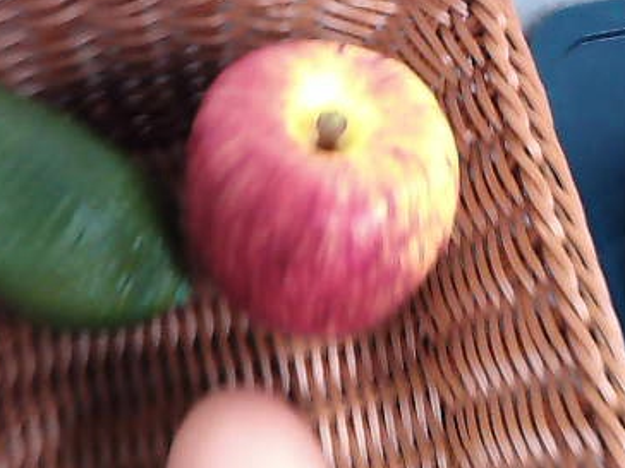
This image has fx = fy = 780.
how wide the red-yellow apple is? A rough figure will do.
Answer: 0.07 metres.
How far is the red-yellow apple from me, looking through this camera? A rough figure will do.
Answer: 0.18 metres.
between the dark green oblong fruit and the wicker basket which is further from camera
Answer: The wicker basket.
